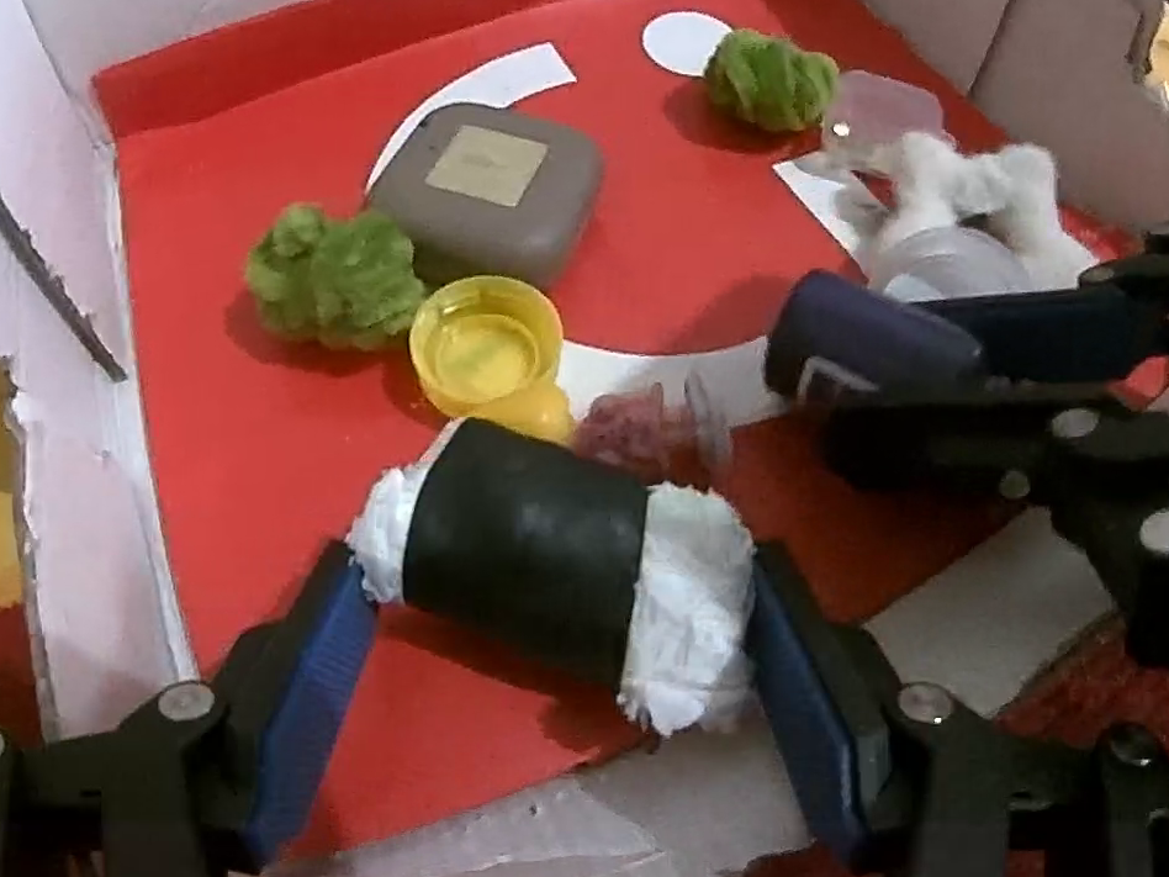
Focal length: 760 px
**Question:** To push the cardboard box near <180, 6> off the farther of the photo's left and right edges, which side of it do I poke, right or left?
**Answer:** left

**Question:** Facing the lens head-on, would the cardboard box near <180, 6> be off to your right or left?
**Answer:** right

